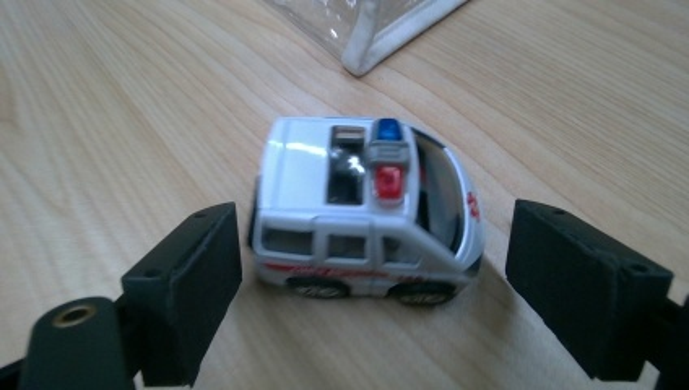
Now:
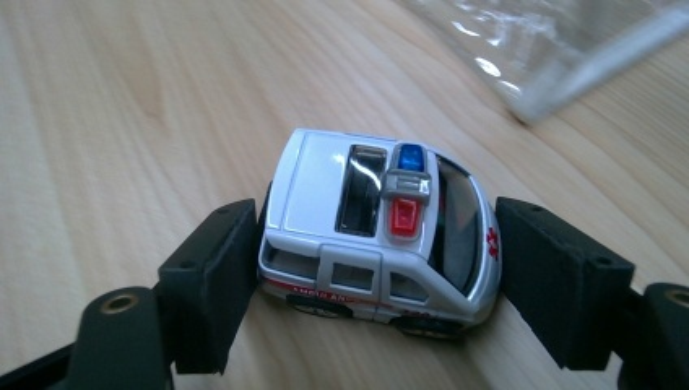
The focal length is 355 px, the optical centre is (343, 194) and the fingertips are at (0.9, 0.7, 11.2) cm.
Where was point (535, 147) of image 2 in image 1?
[367, 93]
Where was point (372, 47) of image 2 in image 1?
[221, 31]
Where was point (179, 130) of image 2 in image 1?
[34, 130]
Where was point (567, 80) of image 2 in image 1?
[385, 32]
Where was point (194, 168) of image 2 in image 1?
[50, 161]
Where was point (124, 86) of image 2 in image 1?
out of view
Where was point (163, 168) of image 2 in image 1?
[18, 166]
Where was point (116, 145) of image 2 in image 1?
out of view
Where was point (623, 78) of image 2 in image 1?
[441, 27]
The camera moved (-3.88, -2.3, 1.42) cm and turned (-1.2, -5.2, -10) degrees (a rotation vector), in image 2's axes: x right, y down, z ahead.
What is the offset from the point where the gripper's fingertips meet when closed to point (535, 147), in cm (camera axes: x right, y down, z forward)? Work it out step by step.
In image 1: (367, 93)
Lens distortion: small
With the camera's turn undone = (367, 93) rotated by (1.2, 5.2, 10) degrees = (418, 92)
Parallax in x = 418 - 535 = -117 px
Pixels from centre = 418 - 343 = 75 px
Depth = (focal length * move right - pixels from centre * move ahead) / parallax = (355 * (-3.88) - 75 * 1.42) / (-117) = (-1377.4 - 106.5) / (-117) = -1483.9 / (-117) = 12.7 cm
Right of the camera = (x - centre x) * depth / focal length = (535 - 343) * 12.7 / 355 = 6.9 cm
Down from the camera = (y - centre y) * depth / focal length = (147 - 194) * 12.7 / 355 = -1.7 cm
Offset = (right, down, depth) - fingertips = (6.9, -1.7, 12.7) - (0.9, 0.7, 11.2) = (6.0, -2.4, 1.5) cm
Is that point where the fingertips would close? no
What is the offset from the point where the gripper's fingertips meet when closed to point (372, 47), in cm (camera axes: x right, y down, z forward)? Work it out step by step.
In image 1: (221, 31)
Lens distortion: small
With the camera's turn undone = (221, 31) rotated by (1.2, 5.2, 10) degrees = (285, 10)
Parallax in x = 285 - 372 = -87 px
Pixels from centre = 285 - 343 = -58 px
Depth = (focal length * move right - pixels from centre * move ahead) / parallax = (355 * (-3.88) - (-58) * 1.42) / (-87) = (-1377.4 - (-82.36)) / (-87) = -1295.04 / (-87) = 14.9 cm
Right of the camera = (x - centre x) * depth / focal length = (372 - 343) * 14.9 / 355 = 1.2 cm
Down from the camera = (y - centre y) * depth / focal length = (47 - 194) * 14.9 / 355 = -6.2 cm
Offset = (right, down, depth) - fingertips = (1.2, -6.2, 14.9) - (0.9, 0.7, 11.2) = (0.3, -6.9, 3.7) cm
Is that point where the fingertips would close? no
